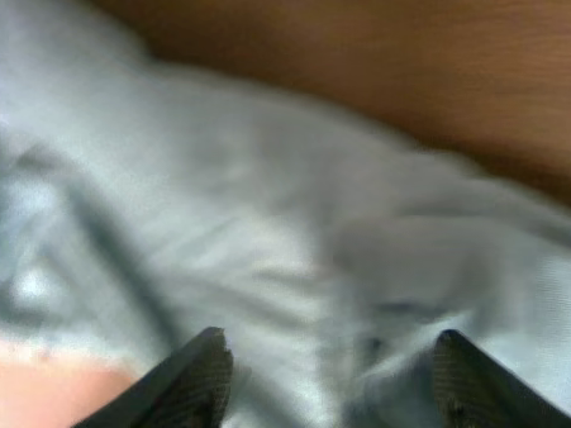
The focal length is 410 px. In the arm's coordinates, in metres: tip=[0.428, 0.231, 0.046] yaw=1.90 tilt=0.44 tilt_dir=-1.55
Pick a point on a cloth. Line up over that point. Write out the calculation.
Cloth: pixel (326, 238)
Spot straight below the gripper: (390, 262)
Offset right in the image ≈ -0.024 m
Offset up in the image ≈ 0.005 m
Image right, in the arm's axes = (cos(yaw), sin(yaw)) = (cos(1.90), sin(1.90)) = (-0.323, 0.946)
Image up, in the arm's axes = (-sin(yaw), cos(yaw)) = (-0.946, -0.323)
Move = offset right × image right + offset up × image up = -0.024 × (-0.323, 0.946) + 0.005 × (-0.946, -0.323) = (0.003, -0.024) m
Goal = tip + move = (0.428, 0.231) + (0.003, -0.024) = (0.431, 0.207) m
Distance to move = √(0.003² + (-0.024)²) = 0.024 m
Lined up to begin with (within 0.02 m)? 0.024 ≥ 0.02, so no
